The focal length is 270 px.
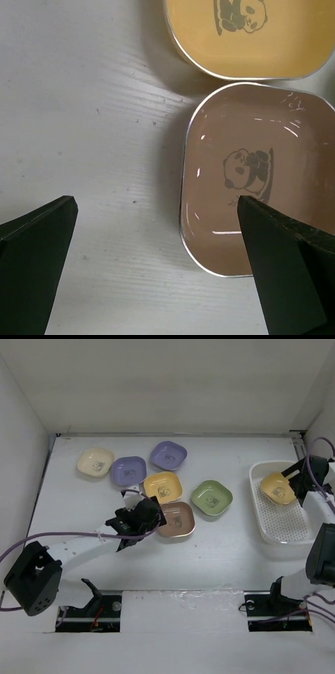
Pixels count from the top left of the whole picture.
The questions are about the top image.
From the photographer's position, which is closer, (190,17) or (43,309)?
(43,309)

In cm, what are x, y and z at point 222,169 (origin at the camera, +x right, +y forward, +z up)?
(4.6, 22.9, -0.2)

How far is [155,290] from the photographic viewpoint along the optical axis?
0.22 meters

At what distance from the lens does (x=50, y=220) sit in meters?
0.12

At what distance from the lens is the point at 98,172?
20.1 centimetres

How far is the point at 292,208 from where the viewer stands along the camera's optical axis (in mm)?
249

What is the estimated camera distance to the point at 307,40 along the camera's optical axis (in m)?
0.23

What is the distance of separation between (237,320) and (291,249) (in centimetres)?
19.2

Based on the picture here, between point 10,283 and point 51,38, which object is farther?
point 51,38

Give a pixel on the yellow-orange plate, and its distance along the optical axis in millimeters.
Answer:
(251, 35), 227 millimeters

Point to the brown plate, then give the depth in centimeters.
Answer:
(262,174), 24.0 centimeters

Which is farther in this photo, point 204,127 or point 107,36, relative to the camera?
point 204,127

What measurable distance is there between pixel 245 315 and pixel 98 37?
0.26m

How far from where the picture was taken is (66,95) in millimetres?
191

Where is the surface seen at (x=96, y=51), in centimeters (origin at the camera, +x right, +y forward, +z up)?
(-5.1, 19.5, 8.3)

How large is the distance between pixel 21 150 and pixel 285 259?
17.4 cm

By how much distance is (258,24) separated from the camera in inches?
8.97

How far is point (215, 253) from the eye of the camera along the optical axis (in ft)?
0.72

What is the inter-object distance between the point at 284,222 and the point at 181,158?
0.12 metres
